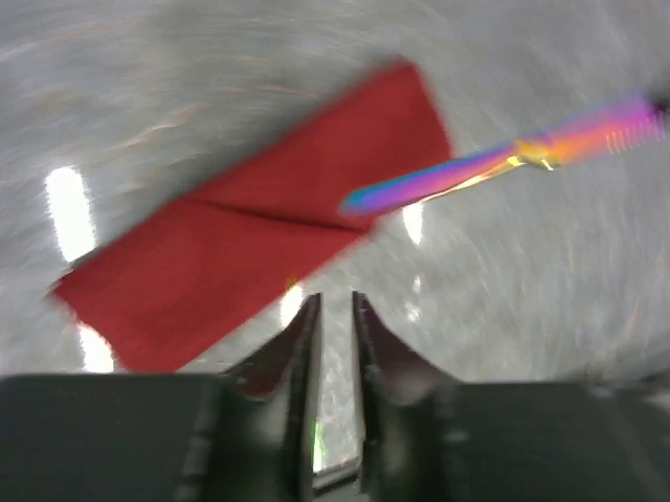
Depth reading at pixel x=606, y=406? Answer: 32 millimetres
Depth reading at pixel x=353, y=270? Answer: 306 millimetres
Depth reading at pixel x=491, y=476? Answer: 29 millimetres
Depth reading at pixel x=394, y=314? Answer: 331 millimetres
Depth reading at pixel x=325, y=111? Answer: 267 millimetres
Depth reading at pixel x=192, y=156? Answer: 243 millimetres
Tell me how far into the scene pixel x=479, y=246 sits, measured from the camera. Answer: 354 millimetres
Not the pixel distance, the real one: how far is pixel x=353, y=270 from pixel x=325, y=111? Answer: 114 millimetres
